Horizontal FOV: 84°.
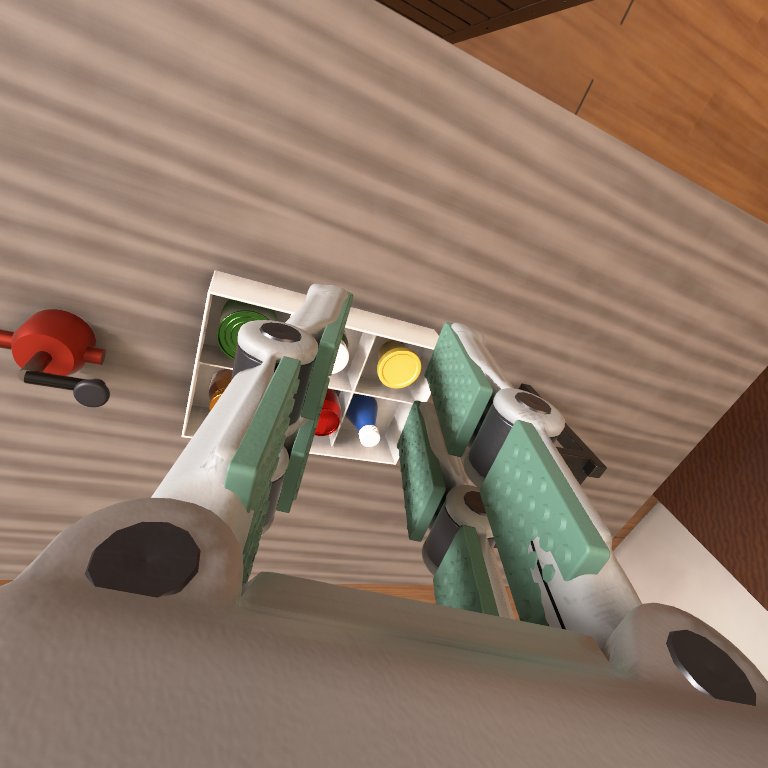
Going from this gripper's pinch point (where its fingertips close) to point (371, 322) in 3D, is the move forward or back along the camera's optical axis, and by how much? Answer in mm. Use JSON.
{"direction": "forward", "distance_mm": 414}

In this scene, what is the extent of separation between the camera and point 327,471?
2.355 feet

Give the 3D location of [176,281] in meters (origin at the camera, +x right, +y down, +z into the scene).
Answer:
(-0.244, -0.120, 0.500)

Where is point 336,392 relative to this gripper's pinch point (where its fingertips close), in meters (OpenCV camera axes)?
(-0.068, 0.007, 0.503)

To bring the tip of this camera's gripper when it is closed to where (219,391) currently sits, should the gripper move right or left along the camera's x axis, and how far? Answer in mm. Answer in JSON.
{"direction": "left", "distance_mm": 202}

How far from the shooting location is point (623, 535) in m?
2.630

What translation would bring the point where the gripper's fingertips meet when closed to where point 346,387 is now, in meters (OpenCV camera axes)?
(-0.049, 0.000, 0.454)

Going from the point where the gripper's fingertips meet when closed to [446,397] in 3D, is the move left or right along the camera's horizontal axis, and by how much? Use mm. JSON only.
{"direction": "right", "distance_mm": 19}

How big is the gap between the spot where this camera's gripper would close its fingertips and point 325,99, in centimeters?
43.2

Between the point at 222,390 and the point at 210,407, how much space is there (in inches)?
1.02

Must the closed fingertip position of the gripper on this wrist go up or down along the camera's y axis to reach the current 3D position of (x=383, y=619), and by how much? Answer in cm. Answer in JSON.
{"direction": "down", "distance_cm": 1.8}

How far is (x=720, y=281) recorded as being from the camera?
686 millimetres

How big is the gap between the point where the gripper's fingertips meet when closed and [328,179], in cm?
42.4

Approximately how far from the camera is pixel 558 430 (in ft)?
0.293

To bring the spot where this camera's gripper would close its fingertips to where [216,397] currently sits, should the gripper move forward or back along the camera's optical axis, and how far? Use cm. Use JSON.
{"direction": "forward", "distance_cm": 39.4}

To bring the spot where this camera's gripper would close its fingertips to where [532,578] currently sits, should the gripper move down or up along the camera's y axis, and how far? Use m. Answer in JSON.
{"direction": "down", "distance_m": 0.026}

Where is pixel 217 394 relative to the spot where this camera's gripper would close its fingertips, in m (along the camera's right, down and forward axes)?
(-0.203, 0.008, 0.395)

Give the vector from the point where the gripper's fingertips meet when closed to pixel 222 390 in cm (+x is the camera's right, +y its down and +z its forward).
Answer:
(-19.8, 0.3, 40.0)
